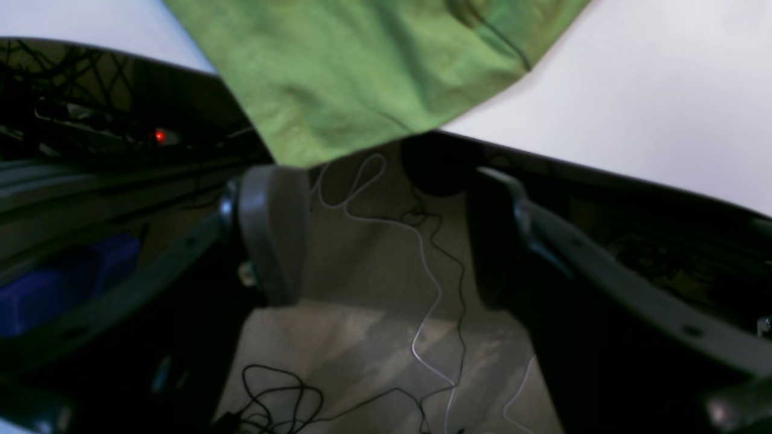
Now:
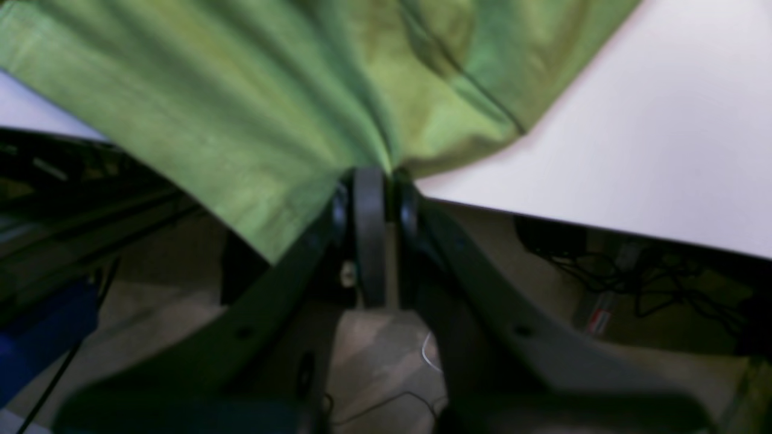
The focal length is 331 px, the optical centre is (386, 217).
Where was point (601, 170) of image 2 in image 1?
[577, 115]
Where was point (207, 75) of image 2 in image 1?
[295, 26]
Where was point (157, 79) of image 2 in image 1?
[256, 28]
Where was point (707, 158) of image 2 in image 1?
[655, 110]
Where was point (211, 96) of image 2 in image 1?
[295, 42]
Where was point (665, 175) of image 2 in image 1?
[624, 121]
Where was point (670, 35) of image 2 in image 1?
[625, 16]
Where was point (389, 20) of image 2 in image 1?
out of view
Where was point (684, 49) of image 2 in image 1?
[635, 26]
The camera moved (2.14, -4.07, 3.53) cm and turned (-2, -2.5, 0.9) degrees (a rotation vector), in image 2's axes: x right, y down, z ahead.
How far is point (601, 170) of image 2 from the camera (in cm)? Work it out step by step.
Match in image 1: (577, 115)
Lens distortion: small
Without the rotation = (577, 115) rotated by (2, 2.5, -0.9) degrees = (597, 96)
Shift in y = 96 - 170 = -74 px
Pixels from centre = 96 - 217 = -121 px
Depth = (focal length × move down - pixels from centre × move ahead) / shift = (331 × (-4.07) - (-121) × 3.53) / (-74) = (-1347.17 - (-427.13)) / (-74) = -920.04 / (-74) = 12.4 cm
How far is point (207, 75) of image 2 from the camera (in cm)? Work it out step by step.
Match in image 1: (295, 26)
Lens distortion: small
Without the rotation = (295, 26) rotated by (2, 2.5, -0.9) degrees = (306, 14)
Shift in x = 306 - 207 = 99 px
Pixels from centre = 306 - 386 = -80 px
Depth = (focal length × move right - pixels from centre × move ahead) / shift = (331 × 2.14 - (-80) × 3.53) / 99 = (708.34 - (-282.4)) / 99 = 990.74 / 99 = 10.0 cm
